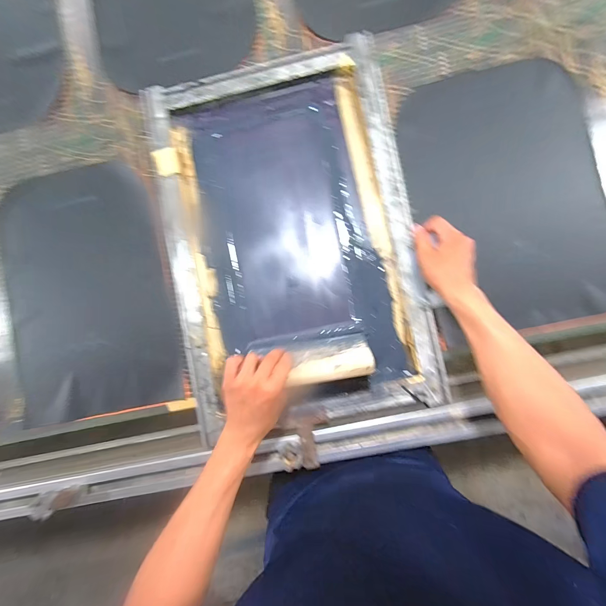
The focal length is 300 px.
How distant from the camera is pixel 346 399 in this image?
1.648 ft

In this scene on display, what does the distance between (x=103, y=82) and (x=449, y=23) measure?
66.0 centimetres

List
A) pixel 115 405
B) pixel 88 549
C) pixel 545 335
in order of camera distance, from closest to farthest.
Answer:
1. pixel 545 335
2. pixel 115 405
3. pixel 88 549

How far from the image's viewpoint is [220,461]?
378 millimetres

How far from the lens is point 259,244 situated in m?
0.551

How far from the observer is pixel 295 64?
0.532m

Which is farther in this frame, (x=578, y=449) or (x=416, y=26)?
(x=416, y=26)

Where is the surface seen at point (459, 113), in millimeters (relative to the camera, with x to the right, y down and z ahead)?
(281, -341, 534)

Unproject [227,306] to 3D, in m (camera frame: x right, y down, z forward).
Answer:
(-0.138, 0.006, 0.546)

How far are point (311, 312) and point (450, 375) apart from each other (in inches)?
10.56

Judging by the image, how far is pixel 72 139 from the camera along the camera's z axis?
1.950 ft

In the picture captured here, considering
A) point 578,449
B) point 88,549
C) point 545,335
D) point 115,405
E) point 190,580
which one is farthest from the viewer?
point 88,549

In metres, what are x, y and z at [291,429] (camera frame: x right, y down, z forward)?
(-0.019, 0.212, 0.498)

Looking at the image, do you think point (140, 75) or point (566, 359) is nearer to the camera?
point (566, 359)

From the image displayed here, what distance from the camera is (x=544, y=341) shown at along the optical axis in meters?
0.515

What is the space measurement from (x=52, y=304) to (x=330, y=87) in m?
0.655

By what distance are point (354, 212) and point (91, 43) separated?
24.74 inches

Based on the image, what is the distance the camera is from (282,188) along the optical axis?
1.795 feet

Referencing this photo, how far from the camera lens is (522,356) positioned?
1.124ft

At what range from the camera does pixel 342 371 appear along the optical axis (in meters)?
0.413

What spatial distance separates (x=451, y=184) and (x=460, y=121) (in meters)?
0.105

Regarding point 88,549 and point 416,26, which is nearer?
point 416,26

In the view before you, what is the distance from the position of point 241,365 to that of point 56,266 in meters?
0.425
